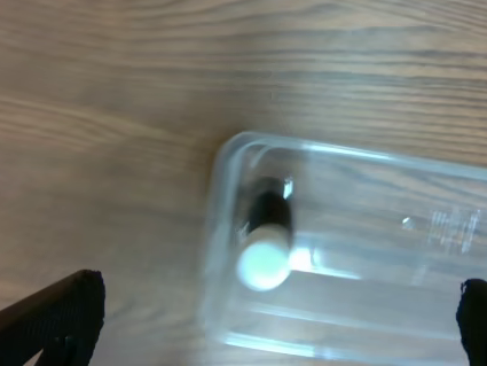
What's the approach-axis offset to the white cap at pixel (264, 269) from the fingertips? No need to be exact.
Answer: Approximately 0.09 metres
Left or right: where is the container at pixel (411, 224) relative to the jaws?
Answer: Right
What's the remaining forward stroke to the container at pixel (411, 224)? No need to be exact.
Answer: Approximately 0.20 metres
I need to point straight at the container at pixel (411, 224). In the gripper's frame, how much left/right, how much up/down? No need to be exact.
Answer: Right: 0.12 metres / down: 0.12 metres
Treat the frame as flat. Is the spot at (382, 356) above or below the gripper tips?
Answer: Below
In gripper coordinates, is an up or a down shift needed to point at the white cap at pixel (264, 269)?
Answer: Down
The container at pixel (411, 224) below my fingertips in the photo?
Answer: No
